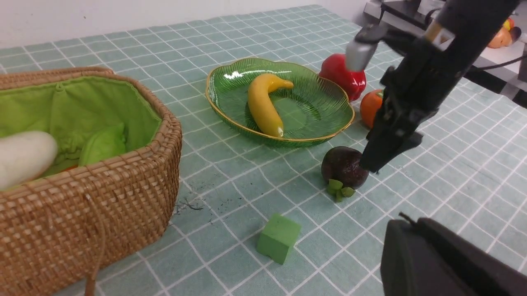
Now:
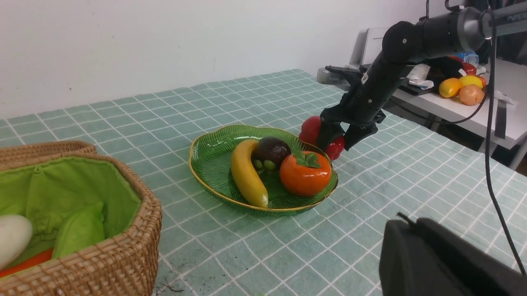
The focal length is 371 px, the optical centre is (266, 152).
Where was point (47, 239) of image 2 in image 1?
[71, 157]
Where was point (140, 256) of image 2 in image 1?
[162, 170]
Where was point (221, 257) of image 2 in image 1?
[238, 183]
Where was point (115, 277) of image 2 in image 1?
[139, 187]
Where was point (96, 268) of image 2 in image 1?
[121, 177]
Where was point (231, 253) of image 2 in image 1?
[247, 178]
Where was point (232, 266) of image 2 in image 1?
[248, 191]
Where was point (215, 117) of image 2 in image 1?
[230, 51]
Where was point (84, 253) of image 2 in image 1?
[109, 163]
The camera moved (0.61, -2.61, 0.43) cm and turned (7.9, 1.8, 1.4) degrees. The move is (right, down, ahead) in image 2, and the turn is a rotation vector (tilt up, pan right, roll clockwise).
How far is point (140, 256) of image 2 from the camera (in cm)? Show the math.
Match in image 1: (162, 170)
Lens distortion: small
Corrected for the turn = (162, 170) rotated by (-7.9, -1.8, -1.4) degrees = (149, 225)
Parallax in y = 225 - 256 = -31 px
Pixels from centre = 225 - 152 = 73 px
Depth = (focal length × move down - pixels from centre × move ahead) / parallax = (371 × (-2.61) - 73 × 0.43) / (-31) = (-968.31 - 31.39) / (-31) = -999.7 / (-31) = 32.2 cm
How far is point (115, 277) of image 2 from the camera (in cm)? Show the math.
Match in image 1: (139, 187)
Lens distortion: small
Corrected for the turn = (139, 187) rotated by (-7.9, -1.8, -1.4) degrees = (124, 244)
Parallax in y = 244 - 277 = -33 px
Pixels from centre = 244 - 152 = 92 px
Depth = (focal length × move down - pixels from centre × move ahead) / parallax = (371 × (-2.61) - 92 × 0.43) / (-33) = (-968.31 - 39.56) / (-33) = -1007.87 / (-33) = 30.5 cm
